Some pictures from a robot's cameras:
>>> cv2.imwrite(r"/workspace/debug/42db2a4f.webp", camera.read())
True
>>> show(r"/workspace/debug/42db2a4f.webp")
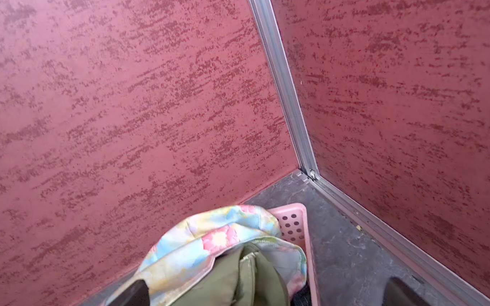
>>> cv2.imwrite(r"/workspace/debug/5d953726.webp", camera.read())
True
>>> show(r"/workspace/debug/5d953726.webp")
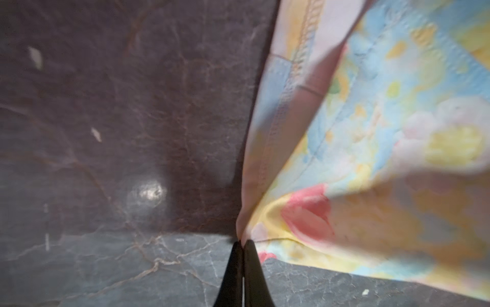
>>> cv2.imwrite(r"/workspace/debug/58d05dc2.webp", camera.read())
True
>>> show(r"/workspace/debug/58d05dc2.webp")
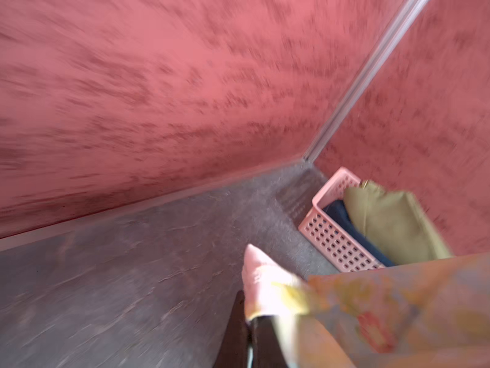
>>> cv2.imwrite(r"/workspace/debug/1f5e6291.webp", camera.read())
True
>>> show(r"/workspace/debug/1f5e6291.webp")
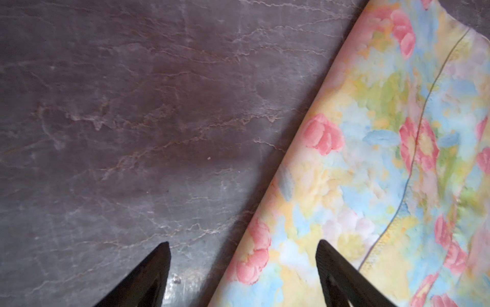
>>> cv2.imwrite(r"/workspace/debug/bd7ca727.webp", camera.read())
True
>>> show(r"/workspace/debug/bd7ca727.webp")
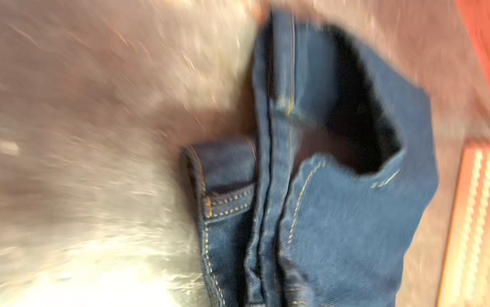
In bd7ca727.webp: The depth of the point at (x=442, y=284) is 48.5 cm.
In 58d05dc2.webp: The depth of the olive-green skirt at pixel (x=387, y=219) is 41.5 cm.
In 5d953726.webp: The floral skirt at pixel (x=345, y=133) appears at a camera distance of 8.3 cm.
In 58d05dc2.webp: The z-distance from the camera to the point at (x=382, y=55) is 57.7 cm.
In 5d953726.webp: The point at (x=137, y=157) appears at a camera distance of 7.9 cm.
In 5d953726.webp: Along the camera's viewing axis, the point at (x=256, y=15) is 7.0 cm out.
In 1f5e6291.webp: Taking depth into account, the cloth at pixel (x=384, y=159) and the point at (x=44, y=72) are 25.7 cm apart.
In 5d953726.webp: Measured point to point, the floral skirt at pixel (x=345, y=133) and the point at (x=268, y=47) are 5.2 cm apart.
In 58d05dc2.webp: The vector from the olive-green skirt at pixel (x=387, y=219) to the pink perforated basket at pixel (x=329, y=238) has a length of 11.9 cm.
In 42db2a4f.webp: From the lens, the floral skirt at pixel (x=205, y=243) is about 33.4 cm away.
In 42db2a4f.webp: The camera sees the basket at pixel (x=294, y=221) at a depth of 37.2 cm.
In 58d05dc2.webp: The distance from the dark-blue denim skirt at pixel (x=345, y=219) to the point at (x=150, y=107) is 41.6 cm.
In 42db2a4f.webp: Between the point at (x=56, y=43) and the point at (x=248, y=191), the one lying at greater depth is the point at (x=248, y=191).
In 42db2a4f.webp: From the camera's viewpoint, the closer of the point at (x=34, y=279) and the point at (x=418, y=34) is the point at (x=418, y=34).
